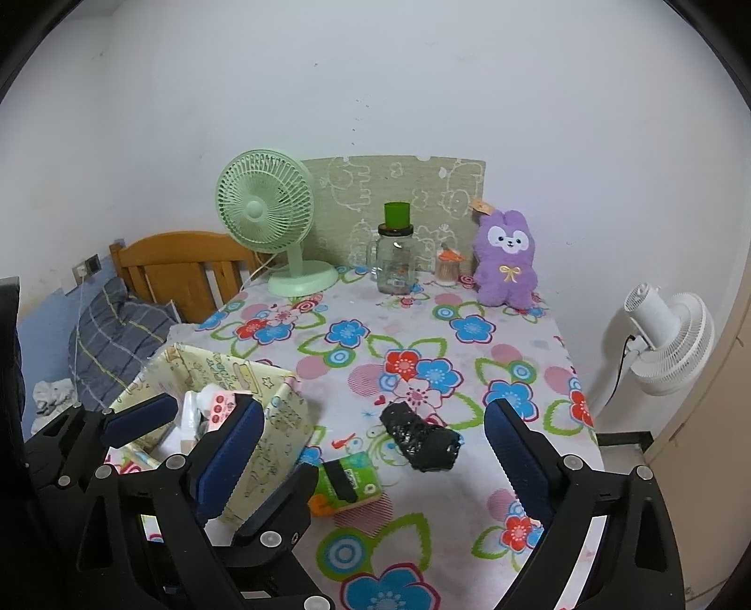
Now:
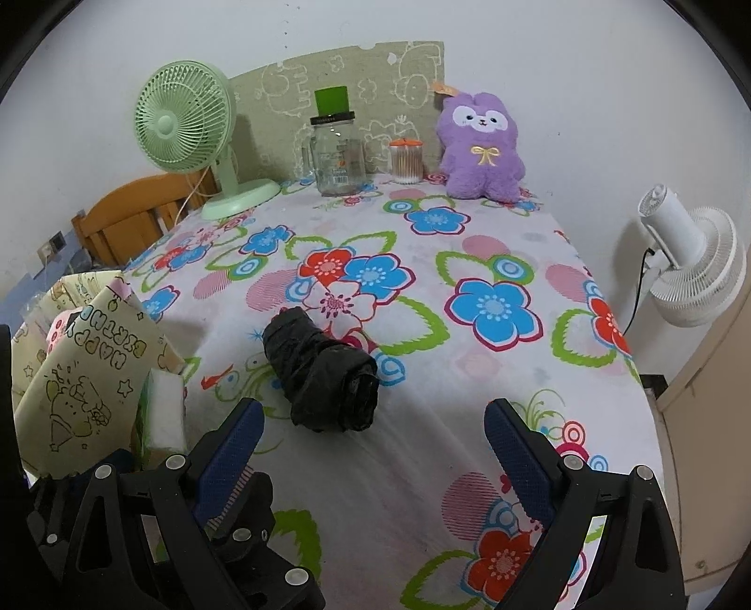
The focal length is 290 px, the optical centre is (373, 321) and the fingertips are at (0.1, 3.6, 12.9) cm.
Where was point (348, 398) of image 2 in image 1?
[448, 455]
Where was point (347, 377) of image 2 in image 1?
[449, 445]
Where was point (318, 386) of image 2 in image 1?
[434, 450]
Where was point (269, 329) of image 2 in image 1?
[386, 414]
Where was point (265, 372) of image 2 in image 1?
[382, 439]
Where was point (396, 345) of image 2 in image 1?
[457, 424]
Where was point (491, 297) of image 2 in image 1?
[509, 393]
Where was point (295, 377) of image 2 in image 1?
[413, 444]
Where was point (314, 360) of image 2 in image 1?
[427, 436]
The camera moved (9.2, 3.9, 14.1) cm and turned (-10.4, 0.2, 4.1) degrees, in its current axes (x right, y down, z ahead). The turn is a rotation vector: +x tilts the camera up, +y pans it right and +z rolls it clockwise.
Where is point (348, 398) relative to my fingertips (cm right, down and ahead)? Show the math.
In image 1: (448, 455)
Lens distortion: too large to triangulate
Depth ≈ 13.3 cm
Right of the camera = (x - centre x) × depth / focal length = (348 - 373) × 13.3 / 290 = -1.1 cm
Down from the camera = (y - centre y) × depth / focal length = (398 - 321) × 13.3 / 290 = 3.5 cm
From the fingertips = (right, down, depth) - fingertips = (-1.1, 3.5, 13.3) - (0.1, 3.6, 12.9) = (-1.2, -0.1, 0.4) cm
Would closing now pinch that exact spot? yes
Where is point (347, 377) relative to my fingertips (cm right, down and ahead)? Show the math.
In image 1: (449, 445)
Lens distortion: too large to triangulate
Depth ≈ 13.2 cm
Right of the camera = (x - centre x) × depth / focal length = (347 - 373) × 13.2 / 290 = -1.2 cm
Down from the camera = (y - centre y) × depth / focal length = (377 - 321) × 13.2 / 290 = 2.5 cm
From the fingertips = (right, down, depth) - fingertips = (-1.2, 2.5, 13.2) - (0.1, 3.6, 12.9) = (-1.3, -1.1, 0.3) cm
Would closing now pinch that exact spot? maybe
